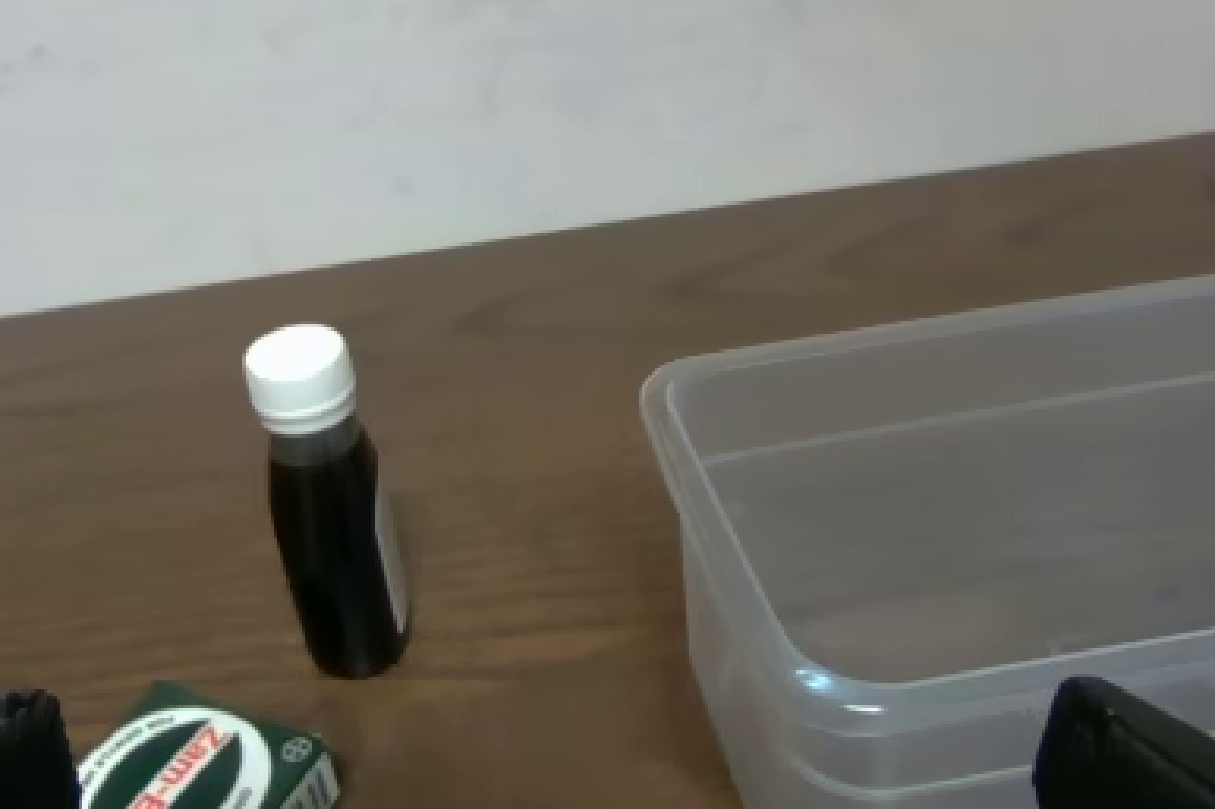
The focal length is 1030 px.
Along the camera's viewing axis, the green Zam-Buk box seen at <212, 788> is 27.9 cm out.
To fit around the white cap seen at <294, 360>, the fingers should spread 3.0 cm.
